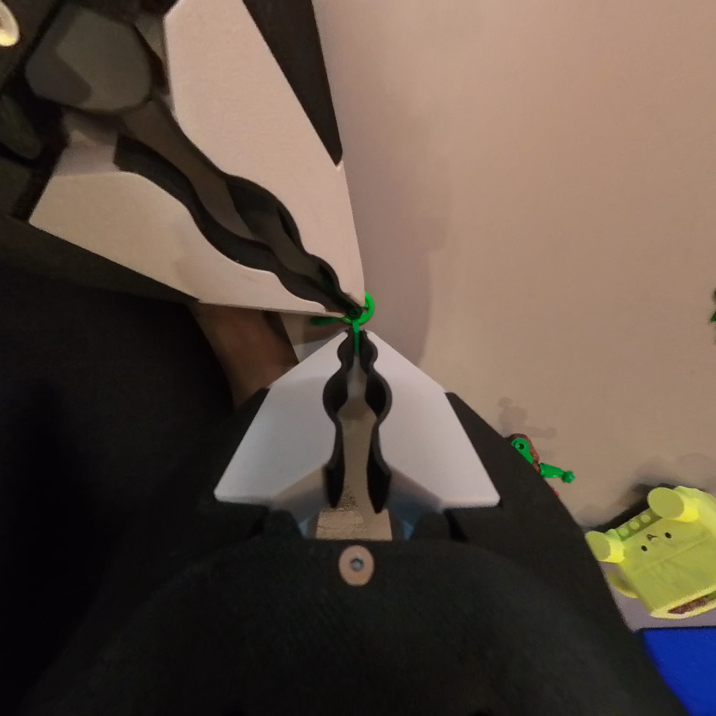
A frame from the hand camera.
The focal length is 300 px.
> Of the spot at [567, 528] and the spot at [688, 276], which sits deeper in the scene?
spot at [688, 276]
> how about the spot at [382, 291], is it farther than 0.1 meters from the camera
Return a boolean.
True
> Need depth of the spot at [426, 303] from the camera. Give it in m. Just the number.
0.146
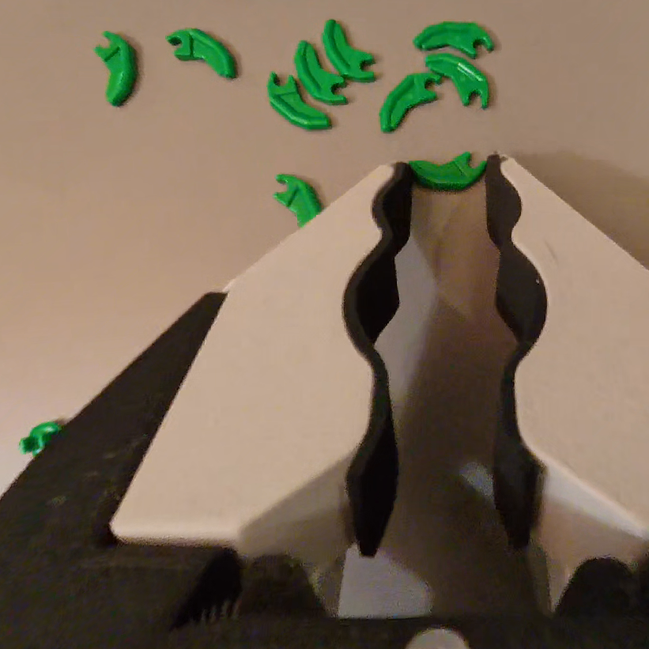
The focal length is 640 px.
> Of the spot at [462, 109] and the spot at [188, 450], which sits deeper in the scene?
spot at [462, 109]
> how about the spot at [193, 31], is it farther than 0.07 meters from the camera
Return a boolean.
True
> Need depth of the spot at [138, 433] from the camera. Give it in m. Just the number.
0.082
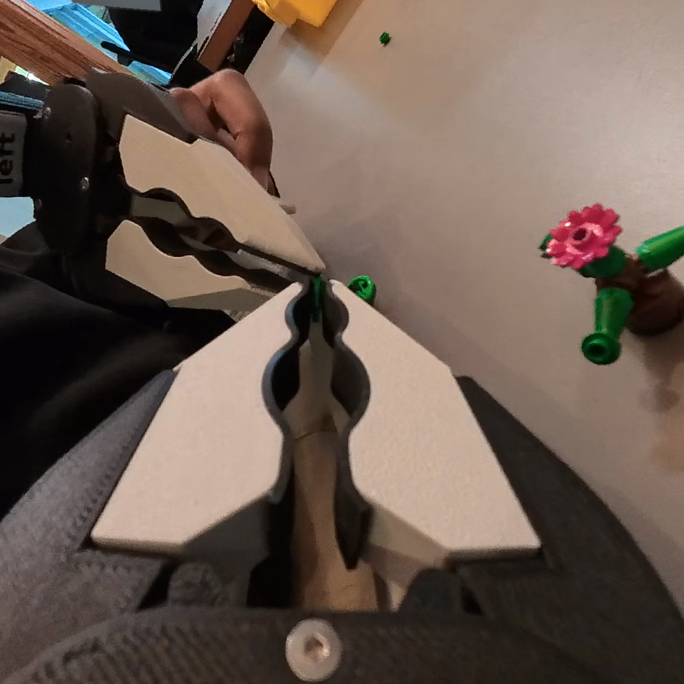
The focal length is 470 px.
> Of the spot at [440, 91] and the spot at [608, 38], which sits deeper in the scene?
spot at [440, 91]
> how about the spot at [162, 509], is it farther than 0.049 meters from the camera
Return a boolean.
True
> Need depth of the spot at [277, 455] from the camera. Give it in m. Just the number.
0.077
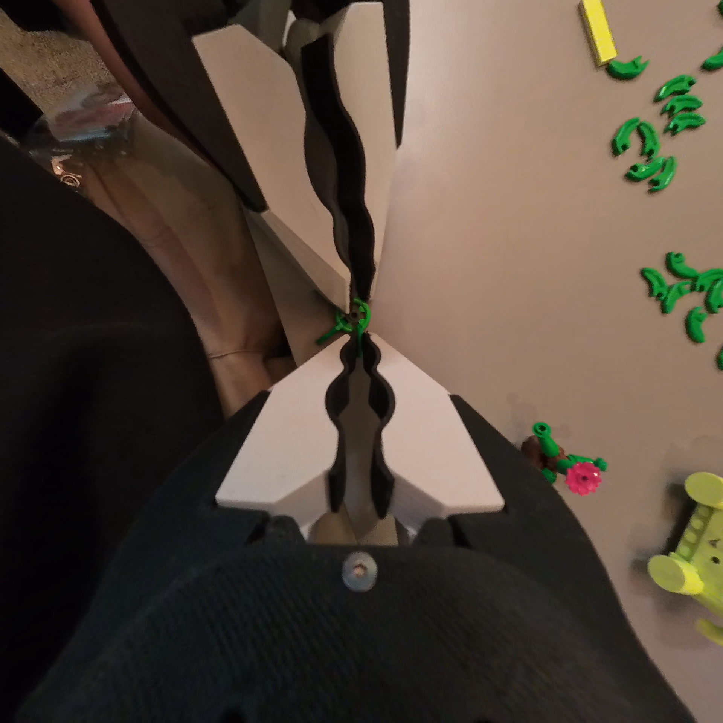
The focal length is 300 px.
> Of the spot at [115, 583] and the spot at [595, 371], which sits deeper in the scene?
spot at [595, 371]
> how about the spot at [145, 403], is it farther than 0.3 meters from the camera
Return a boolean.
False
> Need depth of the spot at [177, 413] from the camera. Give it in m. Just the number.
0.156
